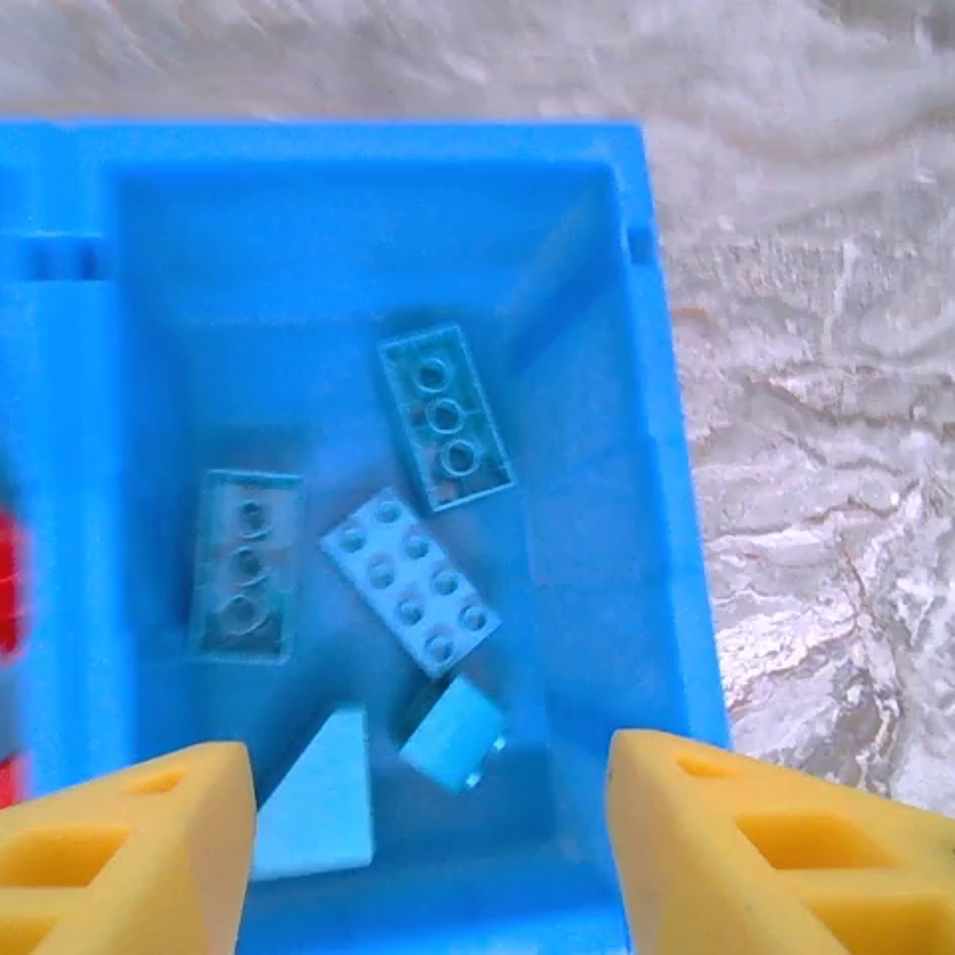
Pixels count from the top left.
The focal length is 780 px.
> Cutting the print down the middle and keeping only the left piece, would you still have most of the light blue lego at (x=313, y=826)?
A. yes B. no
A. yes
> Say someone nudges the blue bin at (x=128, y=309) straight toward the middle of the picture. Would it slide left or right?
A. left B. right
B. right
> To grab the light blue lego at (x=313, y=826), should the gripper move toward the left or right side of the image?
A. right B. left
B. left
